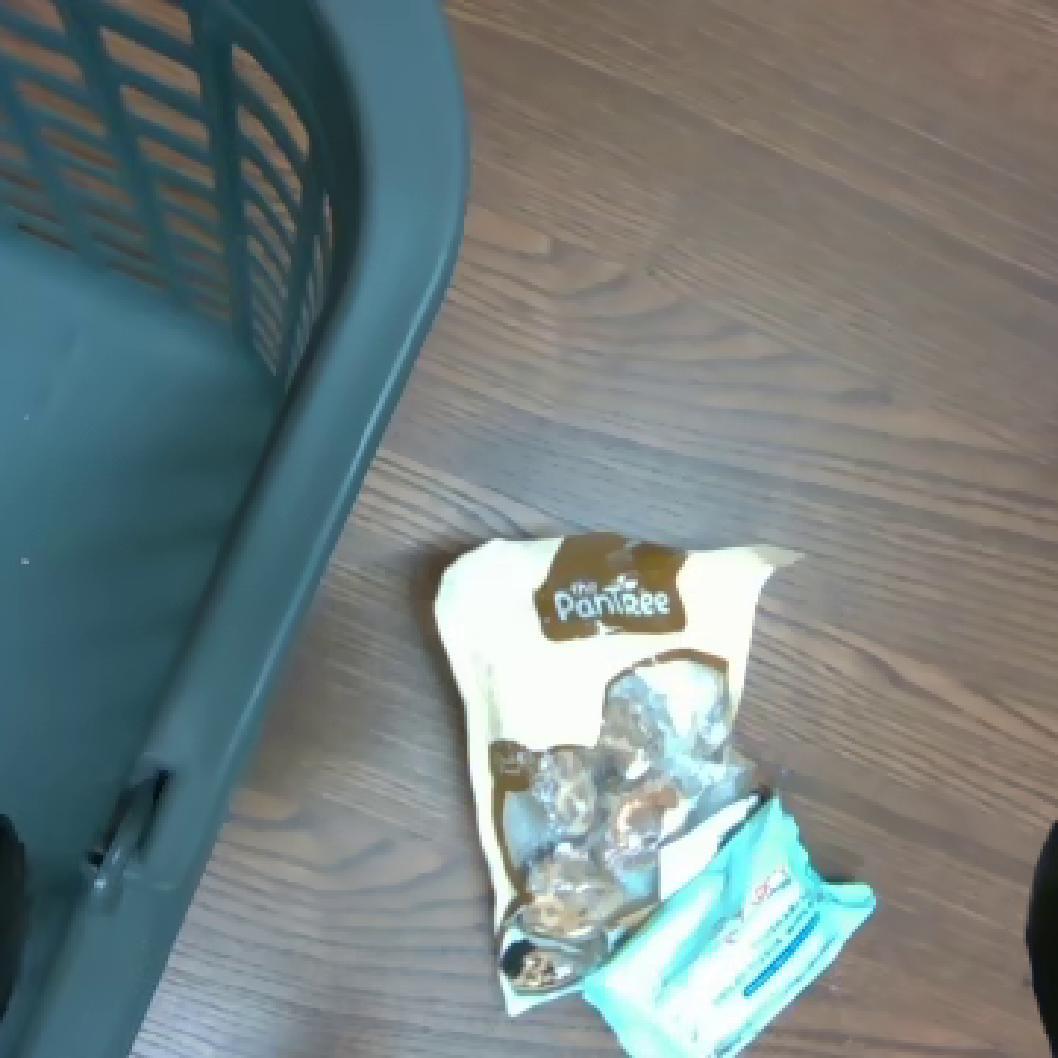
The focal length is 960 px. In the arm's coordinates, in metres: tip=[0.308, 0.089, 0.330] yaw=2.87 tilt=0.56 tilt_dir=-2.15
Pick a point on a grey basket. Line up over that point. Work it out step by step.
Grey basket: pixel (13, 248)
Spot straight below the gripper: (374, 661)
Offset right in the picture ≈ -0.151 m
Offset up in the picture ≈ 0.169 m
Picture right, in the arm's axes = (cos(yaw), sin(yaw)) = (cos(2.87), sin(2.87)) = (-0.963, 0.268)
Picture up, in the arm's axes = (-sin(yaw), cos(yaw)) = (-0.268, -0.963)
Move = offset right * picture right + offset up * picture up = -0.151 * (-0.963, 0.268) + 0.169 * (-0.268, -0.963) = (0.100, -0.203) m
New position = tip + move = (0.308, 0.089) + (0.100, -0.203) = (0.408, -0.114) m
Length of the move = sqrt(0.100^2 + (-0.203)^2) = 0.226 m
Lined up before the move (within 0.02 m)? 0.226 >= 0.02, so no
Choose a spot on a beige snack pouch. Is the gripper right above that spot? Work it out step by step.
Beige snack pouch: pixel (592, 621)
Spot straight below the gripper: (374, 661)
Offset right in the picture ≈ 0.088 m
Offset up in the picture ≈ 0.018 m
Picture right, in the arm's axes = (cos(yaw), sin(yaw)) = (cos(2.87), sin(2.87)) = (-0.963, 0.268)
Picture up, in the arm's axes = (-sin(yaw), cos(yaw)) = (-0.268, -0.963)
Move = offset right * picture right + offset up * picture up = 0.088 * (-0.963, 0.268) + 0.018 * (-0.268, -0.963) = (-0.090, 0.006) m
New position = tip + move = (0.308, 0.089) + (-0.090, 0.006) = (0.218, 0.095) m
Length of the move = sqrt((-0.090)^2 + 0.006^2) = 0.090 m
Lined up (within 0.02 m)? 0.090 >= 0.02, so no
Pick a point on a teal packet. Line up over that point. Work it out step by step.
Teal packet: pixel (742, 938)
Spot straight below the gripper: (374, 661)
Offset right in the picture ≈ 0.157 m
Offset up in the picture ≈ -0.118 m
Picture right, in the arm's axes = (cos(yaw), sin(yaw)) = (cos(2.87), sin(2.87)) = (-0.963, 0.268)
Picture up, in the arm's axes = (-sin(yaw), cos(yaw)) = (-0.268, -0.963)
Move = offset right * picture right + offset up * picture up = 0.157 * (-0.963, 0.268) + (-0.118) * (-0.268, -0.963) = (-0.120, 0.156) m
New position = tip + move = (0.308, 0.089) + (-0.120, 0.156) = (0.188, 0.245) m
Length of the move = sqrt((-0.120)^2 + 0.156^2) = 0.197 m
Lined up before the move (within 0.02 m)? 0.197 >= 0.02, so no
